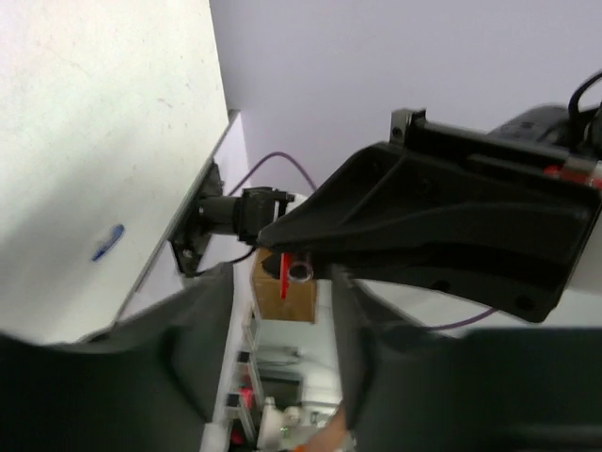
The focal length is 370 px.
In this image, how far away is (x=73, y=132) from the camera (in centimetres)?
30.7

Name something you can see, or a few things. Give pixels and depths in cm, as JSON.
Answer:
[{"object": "red pen", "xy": [285, 266], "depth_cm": 15.7}]

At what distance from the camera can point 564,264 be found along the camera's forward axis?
14.6 centimetres

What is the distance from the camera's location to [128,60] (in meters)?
0.376

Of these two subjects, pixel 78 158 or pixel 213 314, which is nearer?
pixel 213 314

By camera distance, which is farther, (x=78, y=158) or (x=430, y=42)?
(x=430, y=42)

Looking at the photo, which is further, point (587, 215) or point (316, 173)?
point (316, 173)

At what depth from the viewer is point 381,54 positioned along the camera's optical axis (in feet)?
2.151

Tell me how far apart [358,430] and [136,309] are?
0.387 metres

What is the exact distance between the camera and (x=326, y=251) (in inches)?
6.42

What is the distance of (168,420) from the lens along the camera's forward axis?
0.261 feet

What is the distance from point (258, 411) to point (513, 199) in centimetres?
107.3

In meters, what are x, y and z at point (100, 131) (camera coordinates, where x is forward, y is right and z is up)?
(0.340, -0.180, 0.091)

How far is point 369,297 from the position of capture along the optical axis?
104 mm

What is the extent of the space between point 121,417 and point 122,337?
0.017 metres

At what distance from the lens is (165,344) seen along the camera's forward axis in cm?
7.7

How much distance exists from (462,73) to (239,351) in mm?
772

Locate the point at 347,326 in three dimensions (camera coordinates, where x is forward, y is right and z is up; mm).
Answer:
(104, 15, -27)
